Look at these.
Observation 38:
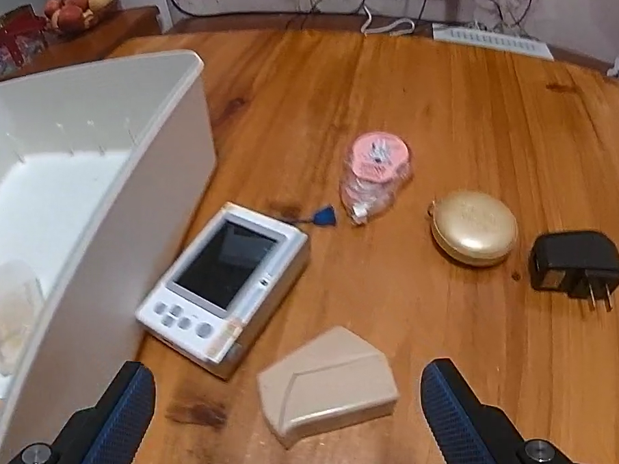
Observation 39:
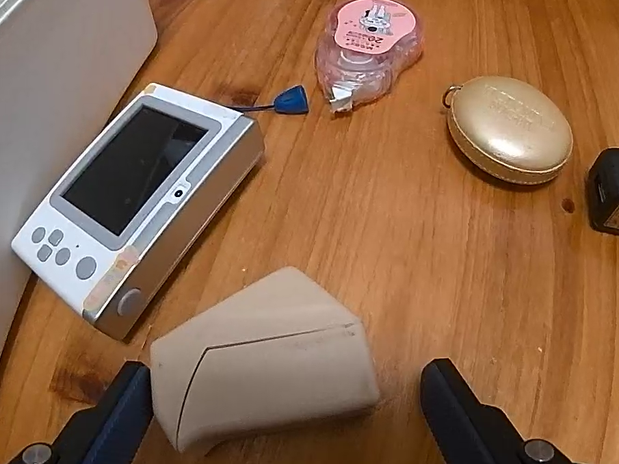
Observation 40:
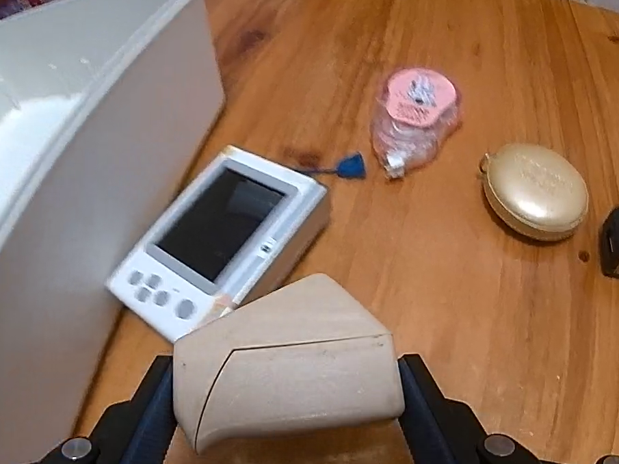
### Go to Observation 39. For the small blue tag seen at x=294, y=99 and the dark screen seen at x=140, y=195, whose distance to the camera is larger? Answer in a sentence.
Between the small blue tag seen at x=294, y=99 and the dark screen seen at x=140, y=195, the one lying at greater depth is the small blue tag.

